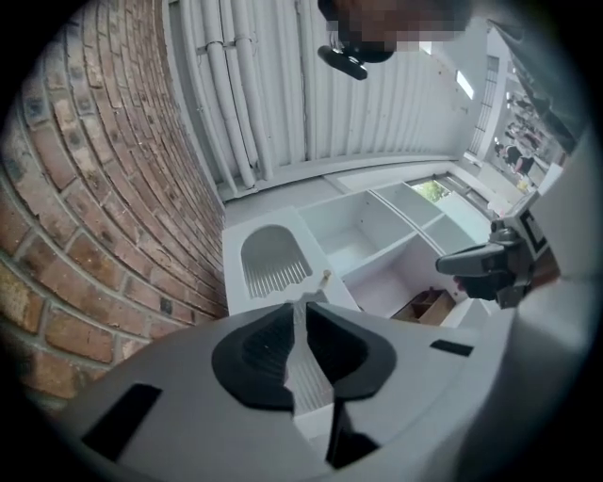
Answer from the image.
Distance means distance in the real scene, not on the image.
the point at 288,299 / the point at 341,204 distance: 0.491m
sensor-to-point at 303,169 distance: 1.309m
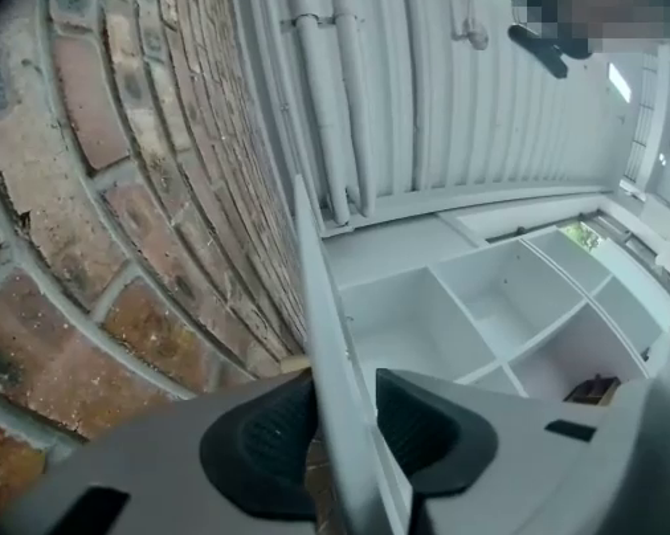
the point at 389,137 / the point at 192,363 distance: 1.486m
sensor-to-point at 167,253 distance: 0.146m
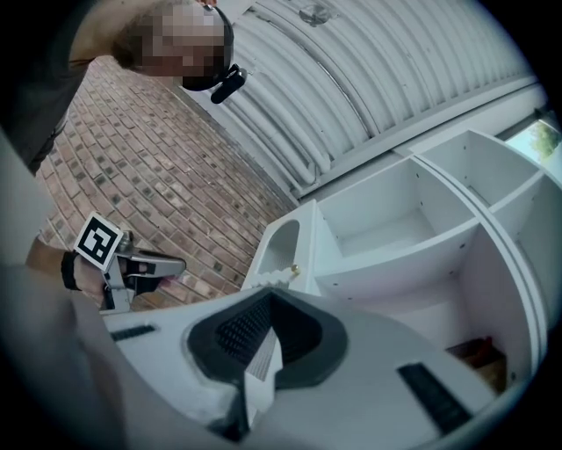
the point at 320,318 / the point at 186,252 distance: 0.571m
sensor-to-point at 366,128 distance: 0.959m
